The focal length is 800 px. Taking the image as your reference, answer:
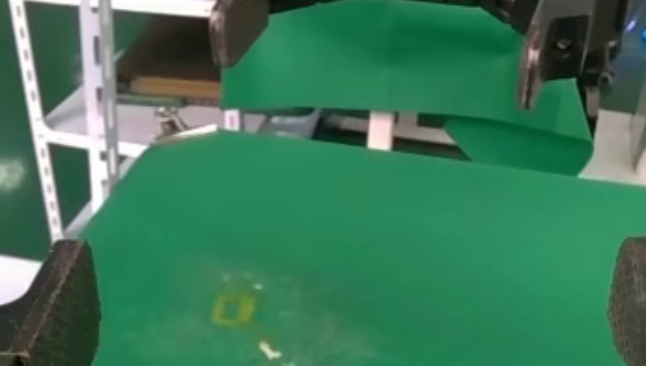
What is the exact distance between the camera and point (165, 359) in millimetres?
635

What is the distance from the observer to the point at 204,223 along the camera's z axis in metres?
0.781

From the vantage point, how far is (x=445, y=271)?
0.735 meters

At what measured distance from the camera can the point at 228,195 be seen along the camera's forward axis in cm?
81.4

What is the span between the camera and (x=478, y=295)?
71.2 centimetres

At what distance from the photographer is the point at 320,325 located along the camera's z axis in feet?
2.233

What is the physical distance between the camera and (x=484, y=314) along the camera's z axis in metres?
0.695

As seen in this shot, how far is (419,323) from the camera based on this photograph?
68.6 centimetres

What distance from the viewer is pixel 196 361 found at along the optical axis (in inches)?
25.05
